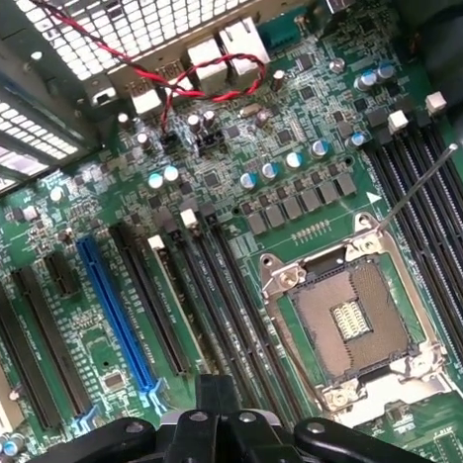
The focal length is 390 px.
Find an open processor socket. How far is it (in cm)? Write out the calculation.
Pixel: (353, 322)
Edge pixels: (320, 252), (390, 405)
Apparent size = √((390 − 320)² + (405 − 252)²) = 168 px
Physical size ≈ 8.7 cm
Depth = focal length × physical size / apparent size = 390 × 8.7 / 168 = 20.2 cm
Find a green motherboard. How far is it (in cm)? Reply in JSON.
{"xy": [304, 218], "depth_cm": 21.4}
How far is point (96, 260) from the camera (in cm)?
21.2
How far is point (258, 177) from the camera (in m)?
0.215
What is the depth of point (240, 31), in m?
0.185
